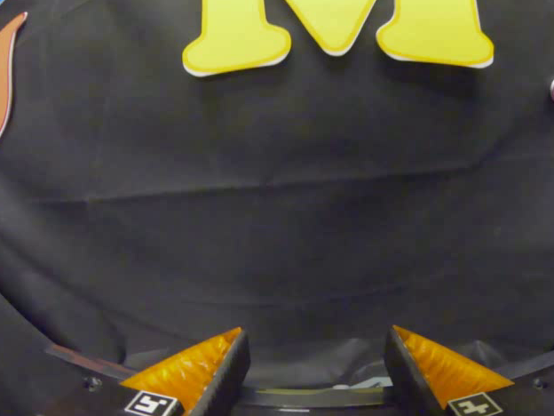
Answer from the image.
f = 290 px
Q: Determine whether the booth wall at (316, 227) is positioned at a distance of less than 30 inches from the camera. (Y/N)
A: Y
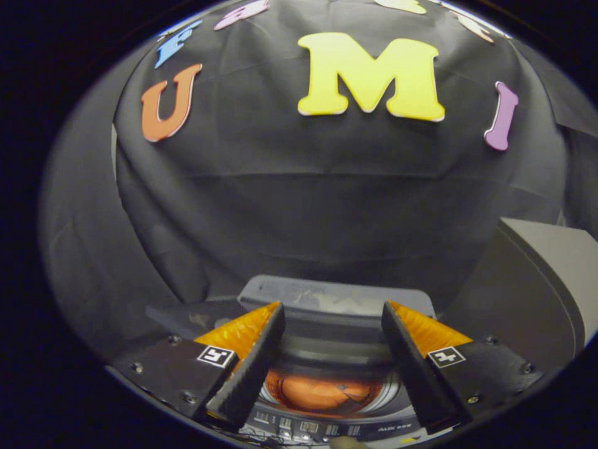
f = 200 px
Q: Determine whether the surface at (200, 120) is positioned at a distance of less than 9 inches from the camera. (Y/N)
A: N
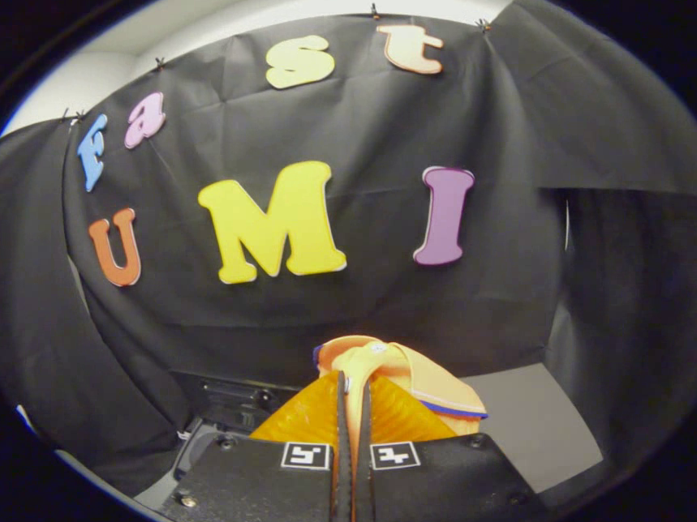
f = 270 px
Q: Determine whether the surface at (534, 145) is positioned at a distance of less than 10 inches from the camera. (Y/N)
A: N
